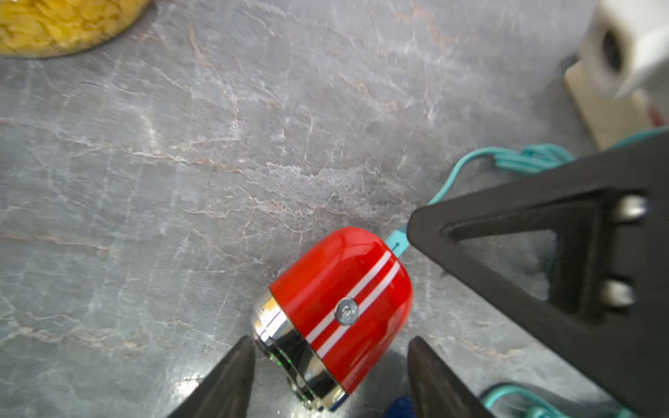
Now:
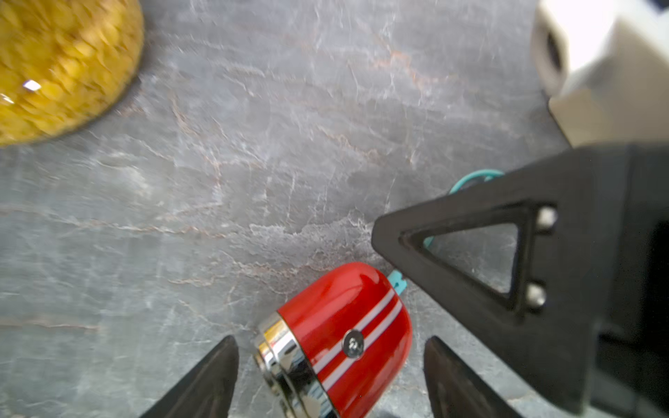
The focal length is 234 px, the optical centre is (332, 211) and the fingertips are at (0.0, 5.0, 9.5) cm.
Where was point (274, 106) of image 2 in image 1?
[294, 48]
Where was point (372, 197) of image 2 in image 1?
[389, 148]
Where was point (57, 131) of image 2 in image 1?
[71, 44]
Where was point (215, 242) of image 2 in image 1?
[231, 177]
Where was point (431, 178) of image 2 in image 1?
[448, 135]
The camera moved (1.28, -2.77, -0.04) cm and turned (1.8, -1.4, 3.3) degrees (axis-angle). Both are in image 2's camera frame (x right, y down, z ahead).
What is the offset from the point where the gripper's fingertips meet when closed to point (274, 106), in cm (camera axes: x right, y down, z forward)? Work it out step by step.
Match in image 1: (294, 48)
Lens distortion: small
With the camera's turn undone = (294, 48) rotated by (-1.8, 1.4, -3.3) degrees = (292, 62)
Disparity in y = 62 - 106 = -44 px
Pixels from centre = 62 - 211 = -149 px
Depth = (focal length * move down - pixels from centre * move ahead) / disparity = (234 * (-2.77) - (-149) * (-0.04)) / (-44) = (-648.18 - 5.96) / (-44) = -654.14 / (-44) = 14.9 cm
Right of the camera: about -3.7 cm
Down from the camera: about -6.3 cm
From the fingertips = (right, down, depth) - fingertips = (-3.7, -6.3, 14.9) - (0.0, 5.0, 9.5) = (-3.7, -11.3, 5.4) cm
Between the fingers? no
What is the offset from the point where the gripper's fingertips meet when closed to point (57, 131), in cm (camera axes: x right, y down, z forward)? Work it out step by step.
Match in image 1: (71, 44)
Lens distortion: small, but non-square pixels can throw off triangulation
Estimated depth: about 12.3 cm
Right of the camera: about -14.5 cm
Down from the camera: about -4.0 cm
From the fingertips = (right, down, depth) - fingertips = (-14.5, -4.0, 12.3) - (0.0, 5.0, 9.5) = (-14.5, -9.0, 2.8) cm
Between the fingers? no
